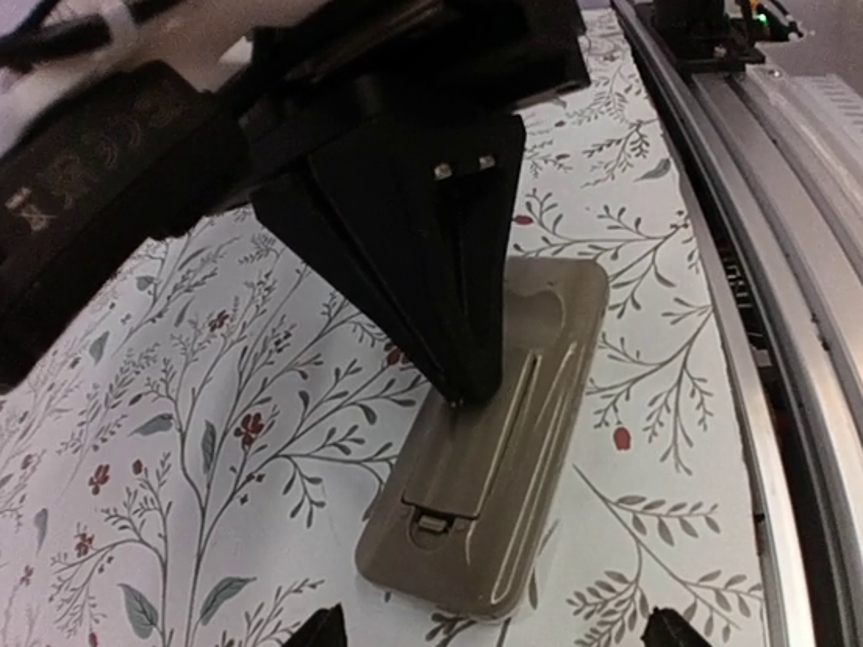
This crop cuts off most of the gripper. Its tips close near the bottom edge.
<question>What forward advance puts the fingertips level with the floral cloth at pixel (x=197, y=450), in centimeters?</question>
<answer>10.5 centimeters</answer>
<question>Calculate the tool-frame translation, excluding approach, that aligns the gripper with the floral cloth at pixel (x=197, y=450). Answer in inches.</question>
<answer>5.0 inches left, then 1.3 inches down</answer>
